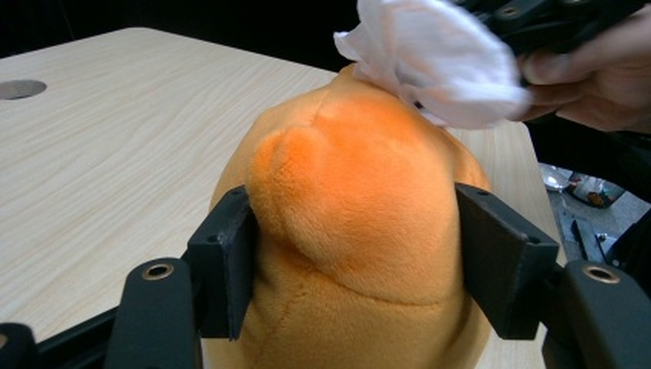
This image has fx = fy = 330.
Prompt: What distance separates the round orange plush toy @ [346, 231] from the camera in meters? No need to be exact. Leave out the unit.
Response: 0.07

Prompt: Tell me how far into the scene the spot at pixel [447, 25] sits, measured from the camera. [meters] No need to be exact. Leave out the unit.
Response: 0.10

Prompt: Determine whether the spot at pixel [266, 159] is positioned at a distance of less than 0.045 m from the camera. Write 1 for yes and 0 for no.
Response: 0

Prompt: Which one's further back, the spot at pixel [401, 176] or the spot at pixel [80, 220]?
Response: spot at pixel [80, 220]

